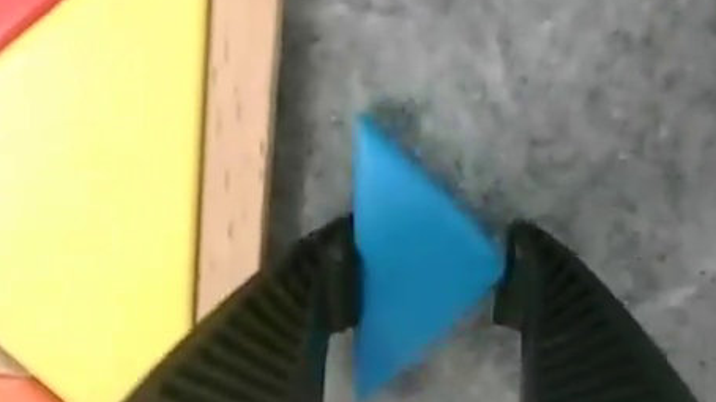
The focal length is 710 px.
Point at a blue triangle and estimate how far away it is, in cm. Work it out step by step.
Position in the image: (431, 262)
Endpoints: (362, 257), (502, 256)
Size in pixels = sqrt((502 - 362)**2 + (257 - 256)**2) = 140 px
True size ~ 2.2 cm
Distance = focal length * true size / size in pixels = 710 * 2.2 / 140 = 11.2 cm
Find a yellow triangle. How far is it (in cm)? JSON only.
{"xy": [70, 144], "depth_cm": 10.2}
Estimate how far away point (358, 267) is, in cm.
11.1
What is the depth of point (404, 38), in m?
0.112
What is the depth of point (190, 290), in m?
0.109
